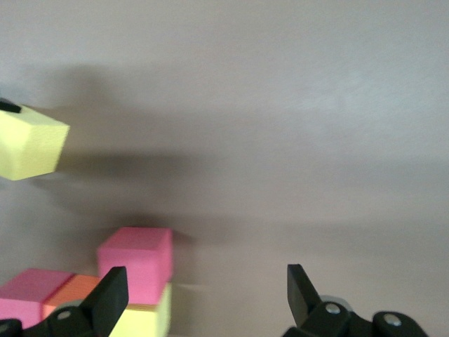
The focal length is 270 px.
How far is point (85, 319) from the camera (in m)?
0.101
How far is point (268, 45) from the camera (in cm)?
28.5
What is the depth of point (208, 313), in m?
0.336
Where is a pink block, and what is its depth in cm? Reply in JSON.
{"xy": [142, 249], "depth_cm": 26.8}
